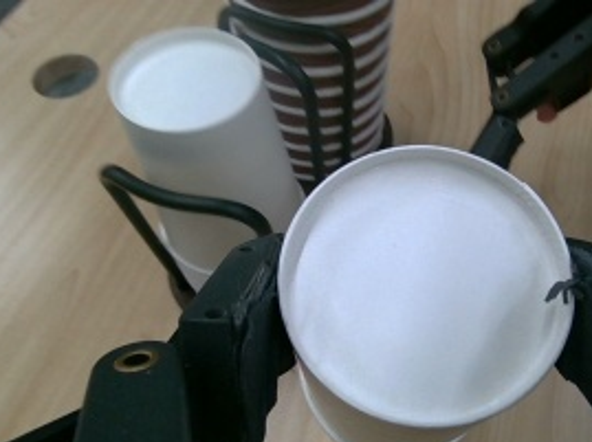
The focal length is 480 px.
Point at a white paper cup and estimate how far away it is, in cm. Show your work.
Pixel: (425, 258)
Edges: (338, 173), (498, 412)
Size in the image = sqrt((498 - 338)^2 + (412 - 173)^2) = 288 px
Physical size: about 5.2 cm
Distance from the camera = focal length * physical size / size in the image = 480 * 5.2 / 288 = 8.7 cm
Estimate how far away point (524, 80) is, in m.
0.182
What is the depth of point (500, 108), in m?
0.185
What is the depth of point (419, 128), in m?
0.355
